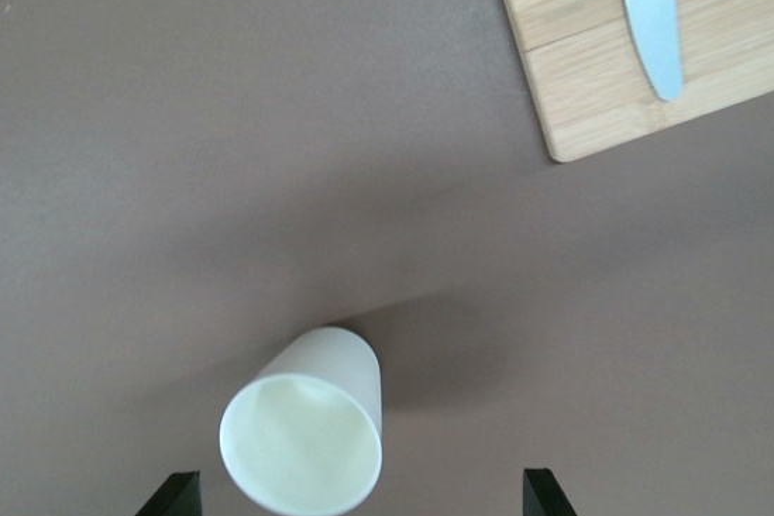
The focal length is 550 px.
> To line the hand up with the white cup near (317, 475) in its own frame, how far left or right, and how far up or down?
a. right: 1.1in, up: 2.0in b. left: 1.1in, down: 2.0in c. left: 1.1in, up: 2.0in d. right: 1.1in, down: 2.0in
b
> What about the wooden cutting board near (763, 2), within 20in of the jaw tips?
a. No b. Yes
b
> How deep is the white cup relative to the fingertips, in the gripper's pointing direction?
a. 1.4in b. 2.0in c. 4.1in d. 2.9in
c
